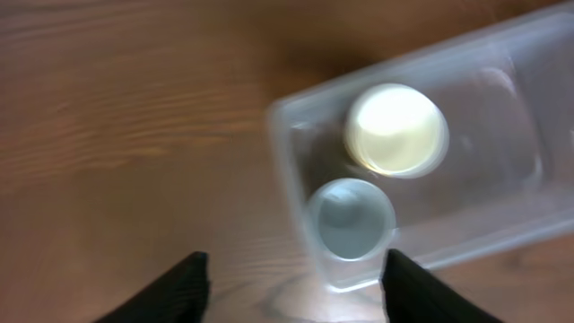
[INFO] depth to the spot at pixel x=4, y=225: 39 centimetres
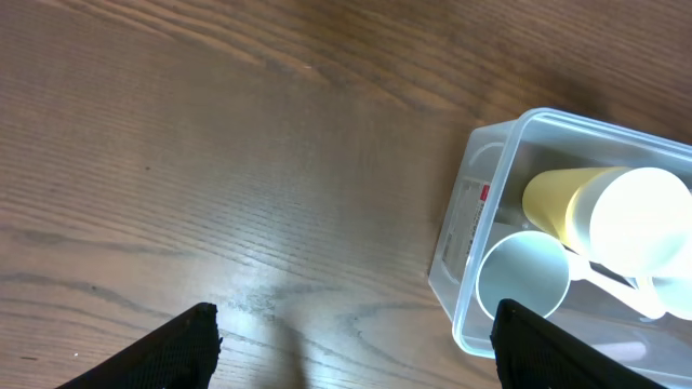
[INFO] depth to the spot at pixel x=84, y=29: 29 centimetres
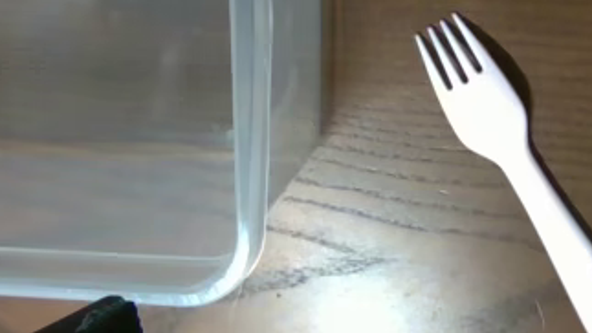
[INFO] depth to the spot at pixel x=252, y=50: 14 centimetres
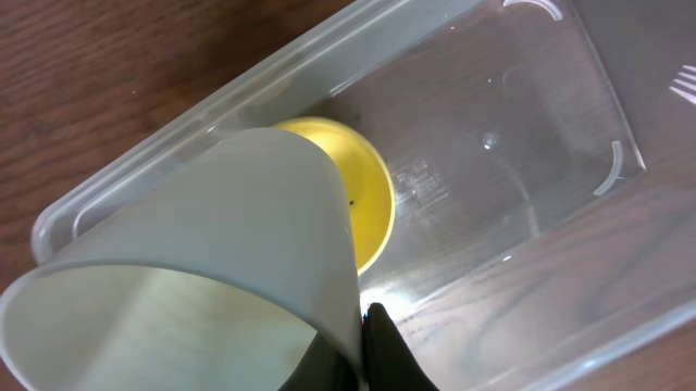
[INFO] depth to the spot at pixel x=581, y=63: 23 centimetres
